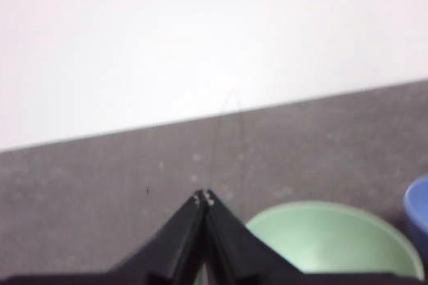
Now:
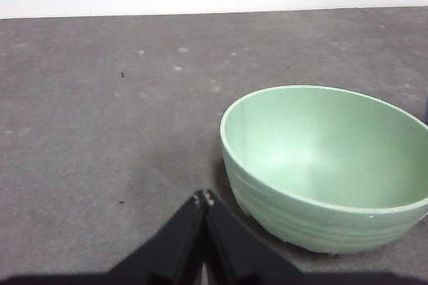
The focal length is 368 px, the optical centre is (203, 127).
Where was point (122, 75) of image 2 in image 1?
[147, 190]
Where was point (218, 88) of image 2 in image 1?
[231, 194]
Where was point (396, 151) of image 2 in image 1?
[380, 258]
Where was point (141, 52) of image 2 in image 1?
[161, 164]
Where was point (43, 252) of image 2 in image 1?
out of view
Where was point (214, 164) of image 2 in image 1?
hidden
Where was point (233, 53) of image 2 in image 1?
[241, 156]
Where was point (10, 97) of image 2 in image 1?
[55, 227]
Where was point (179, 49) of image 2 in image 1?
[193, 158]
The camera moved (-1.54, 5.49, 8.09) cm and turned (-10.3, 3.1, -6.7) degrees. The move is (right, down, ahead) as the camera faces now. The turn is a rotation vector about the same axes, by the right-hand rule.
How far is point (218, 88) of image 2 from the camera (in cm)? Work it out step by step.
Same point in image 1: (231, 194)
Lens distortion: small
Without the rotation = (231, 194) rotated by (10.3, -3.1, 6.7) degrees = (207, 129)
Shift in y = 129 - 88 = 41 px
Pixels from centre = 129 - 127 = 2 px
Depth = (focal length * move down - pixels from centre * move ahead) / shift = (368 * 5.49 - 2 * 8.09) / 41 = (2020.32 - 16.18) / 41 = 2004.14 / 41 = 48.9 cm
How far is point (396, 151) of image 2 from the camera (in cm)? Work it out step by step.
Same point in image 1: (380, 258)
Lens distortion: small
Without the rotation = (380, 258) rotated by (10.3, -3.1, 6.7) degrees = (337, 202)
Shift in x = 337 - 396 = -59 px
Pixels from centre = 337 - 203 = 134 px
Depth = (focal length * move right - pixels from centre * move ahead) / shift = (368 * (-1.54) - 134 * 8.09) / (-59) = (-566.72 - 1084.06) / (-59) = -1650.78 / (-59) = 28.0 cm
